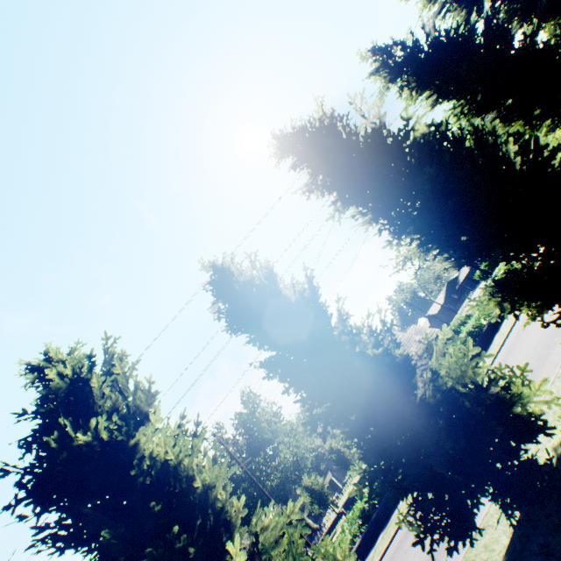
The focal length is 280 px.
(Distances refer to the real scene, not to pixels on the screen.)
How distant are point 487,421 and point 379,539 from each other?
18120 millimetres

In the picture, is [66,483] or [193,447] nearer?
[66,483]

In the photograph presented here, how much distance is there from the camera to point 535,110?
8719mm

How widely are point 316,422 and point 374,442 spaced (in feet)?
3.77

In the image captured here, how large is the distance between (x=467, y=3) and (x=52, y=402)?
21.8 m

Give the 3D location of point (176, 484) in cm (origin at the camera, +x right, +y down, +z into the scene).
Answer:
(-217, 426, 586)

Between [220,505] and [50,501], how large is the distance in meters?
3.50

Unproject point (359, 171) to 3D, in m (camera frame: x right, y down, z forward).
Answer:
(2.31, -3.18, 8.17)

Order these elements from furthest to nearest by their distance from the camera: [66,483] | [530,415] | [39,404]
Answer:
[39,404], [66,483], [530,415]

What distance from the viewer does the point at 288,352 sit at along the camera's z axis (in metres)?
6.73

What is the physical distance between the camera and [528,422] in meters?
4.84

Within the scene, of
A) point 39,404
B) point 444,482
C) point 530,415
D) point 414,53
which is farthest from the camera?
point 414,53

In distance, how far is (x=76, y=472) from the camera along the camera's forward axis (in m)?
5.99

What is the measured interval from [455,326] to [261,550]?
38911mm

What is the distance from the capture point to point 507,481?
4.41 meters

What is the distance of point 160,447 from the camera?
652cm

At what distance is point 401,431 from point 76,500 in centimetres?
702

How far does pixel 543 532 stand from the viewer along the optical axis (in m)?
4.41

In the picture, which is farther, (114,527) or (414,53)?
(414,53)

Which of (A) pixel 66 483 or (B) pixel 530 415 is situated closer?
(B) pixel 530 415

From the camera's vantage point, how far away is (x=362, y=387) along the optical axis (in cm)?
555

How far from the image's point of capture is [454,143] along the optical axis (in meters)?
7.39

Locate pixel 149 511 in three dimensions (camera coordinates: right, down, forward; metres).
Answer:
(-2.53, 4.46, 5.42)
